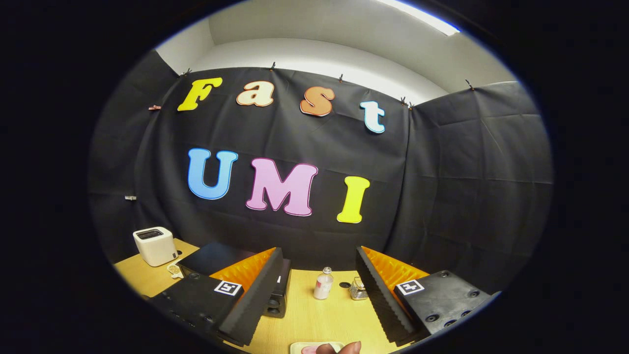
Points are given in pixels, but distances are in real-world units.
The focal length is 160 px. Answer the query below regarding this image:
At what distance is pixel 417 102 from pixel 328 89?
88.4 centimetres

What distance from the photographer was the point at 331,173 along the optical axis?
919 millimetres

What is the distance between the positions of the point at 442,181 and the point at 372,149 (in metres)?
0.51

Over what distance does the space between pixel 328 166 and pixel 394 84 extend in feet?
3.74

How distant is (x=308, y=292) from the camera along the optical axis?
0.54 metres

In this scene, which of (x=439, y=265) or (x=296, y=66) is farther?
(x=296, y=66)

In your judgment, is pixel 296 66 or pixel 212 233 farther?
pixel 296 66

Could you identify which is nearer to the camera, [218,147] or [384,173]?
[218,147]

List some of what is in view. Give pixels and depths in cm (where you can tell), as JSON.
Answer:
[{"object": "little wire basket", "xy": [359, 290]}, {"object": "white pop-up toaster", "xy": [156, 246]}, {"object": "black toaster oven", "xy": [214, 258], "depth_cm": 40.0}, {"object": "pale plate", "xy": [300, 347]}, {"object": "small clear bottle", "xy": [323, 284]}, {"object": "wooden table", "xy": [319, 319]}]

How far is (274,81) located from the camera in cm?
85.4

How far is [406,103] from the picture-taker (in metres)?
1.06

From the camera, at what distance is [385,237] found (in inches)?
39.30

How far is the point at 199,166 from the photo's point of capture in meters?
0.76

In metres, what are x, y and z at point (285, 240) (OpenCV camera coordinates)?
(-0.195, 0.375, 0.854)

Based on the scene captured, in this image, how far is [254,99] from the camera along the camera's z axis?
83.0 centimetres

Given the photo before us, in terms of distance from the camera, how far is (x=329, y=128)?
3.030 ft

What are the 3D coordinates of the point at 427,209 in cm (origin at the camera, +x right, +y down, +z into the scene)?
(65.4, 17.8, 80.3)

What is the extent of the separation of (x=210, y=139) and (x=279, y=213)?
2.172ft
